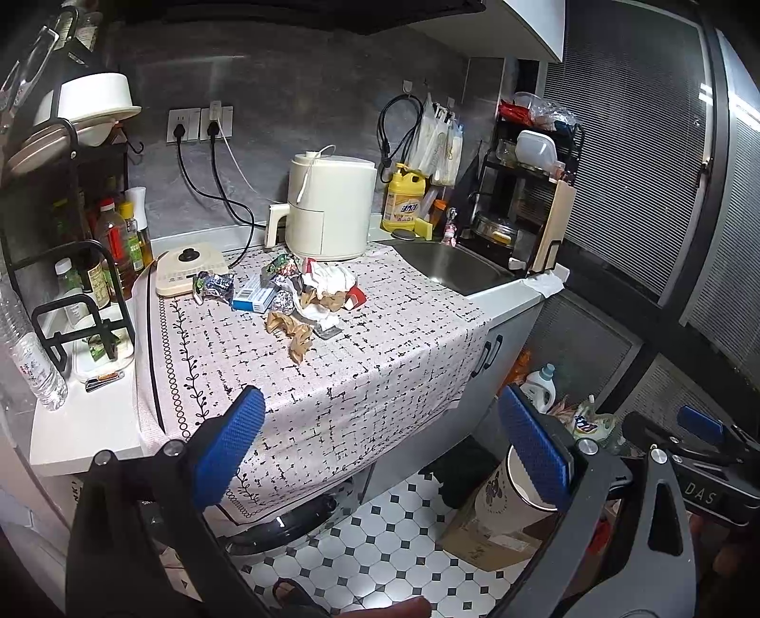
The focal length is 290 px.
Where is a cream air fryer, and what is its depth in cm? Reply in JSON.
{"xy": [330, 207], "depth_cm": 64.4}
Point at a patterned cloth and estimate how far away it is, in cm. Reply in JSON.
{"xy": [332, 371], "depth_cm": 42.0}
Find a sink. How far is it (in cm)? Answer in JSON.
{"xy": [451, 261], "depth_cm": 103.1}
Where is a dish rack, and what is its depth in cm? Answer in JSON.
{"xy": [528, 190], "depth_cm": 102.0}
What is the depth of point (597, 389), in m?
0.886
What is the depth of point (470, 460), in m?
1.218
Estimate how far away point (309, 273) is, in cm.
53.4
